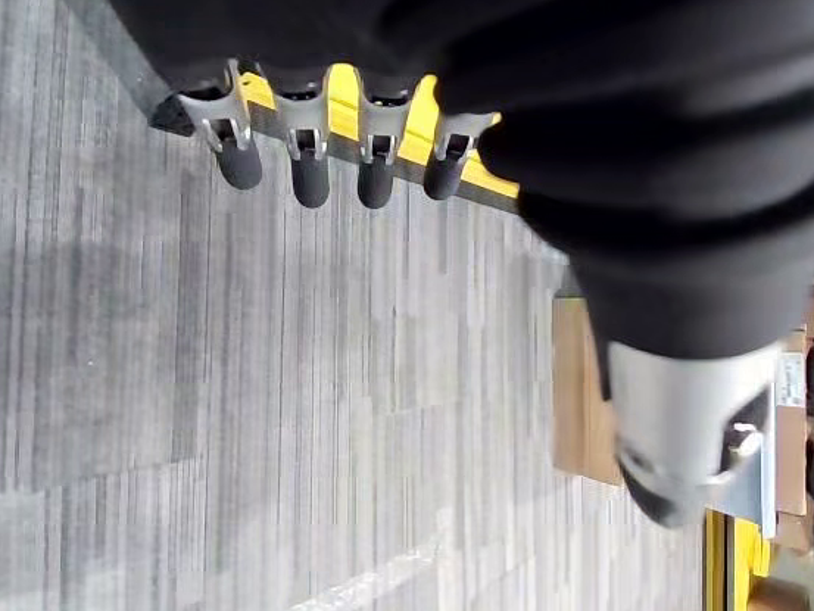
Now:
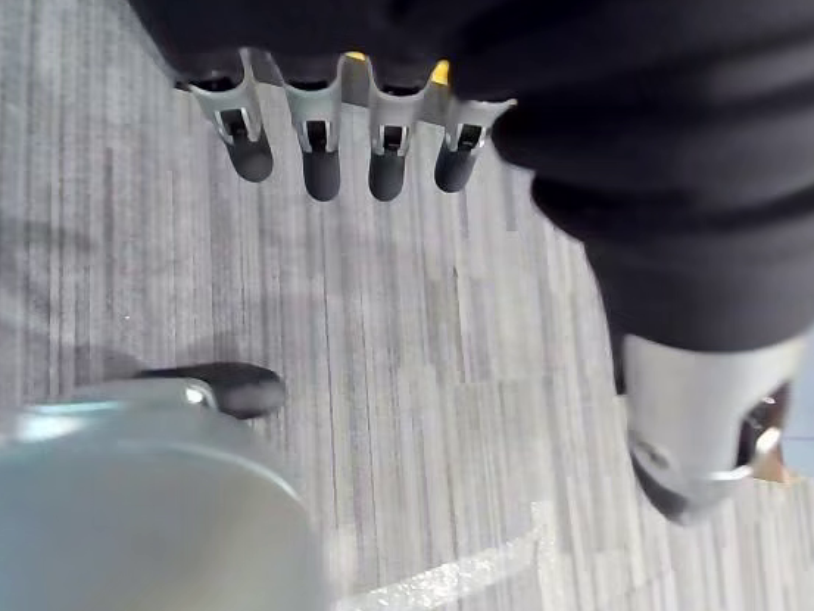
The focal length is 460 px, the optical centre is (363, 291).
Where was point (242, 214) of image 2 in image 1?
[210, 256]
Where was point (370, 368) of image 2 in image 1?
[316, 403]
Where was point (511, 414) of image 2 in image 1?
[427, 436]
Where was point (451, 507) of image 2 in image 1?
[373, 521]
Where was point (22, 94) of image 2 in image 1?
out of view
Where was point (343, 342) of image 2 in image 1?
[295, 379]
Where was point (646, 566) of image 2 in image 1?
[516, 554]
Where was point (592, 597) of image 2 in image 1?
[475, 584]
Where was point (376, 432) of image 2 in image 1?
[317, 460]
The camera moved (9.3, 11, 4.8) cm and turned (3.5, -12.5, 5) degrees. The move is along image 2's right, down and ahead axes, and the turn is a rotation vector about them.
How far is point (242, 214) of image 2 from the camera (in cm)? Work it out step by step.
Match in image 1: (210, 256)
Lens distortion: small
Without the rotation = (210, 256) rotated by (-3.5, 12.5, -5) degrees = (314, 294)
Shift in y = 294 − 214 = 80 px
Pixels from centre = 294 − 291 = 3 px
Depth = (focal length × move down − pixels from centre × move ahead) ÷ shift = (460 × 11 − 3 × 4.8) ÷ 80 = (5060 − 14.4) ÷ 80 = 5045.6 ÷ 80 = 63.1 cm
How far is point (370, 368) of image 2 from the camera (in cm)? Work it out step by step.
Match in image 1: (316, 403)
Lens distortion: small
Without the rotation = (316, 403) rotated by (-3.5, 12.5, -5) degrees = (428, 433)
Shift in y = 433 − 368 = 65 px
Pixels from centre = 433 − 291 = 142 px
Depth = (focal length × move down − pixels from centre × move ahead) ÷ shift = (460 × 11 − 142 × 4.8) ÷ 65 = (5060 − 681.6) ÷ 65 = 4378.4 ÷ 65 = 67.4 cm
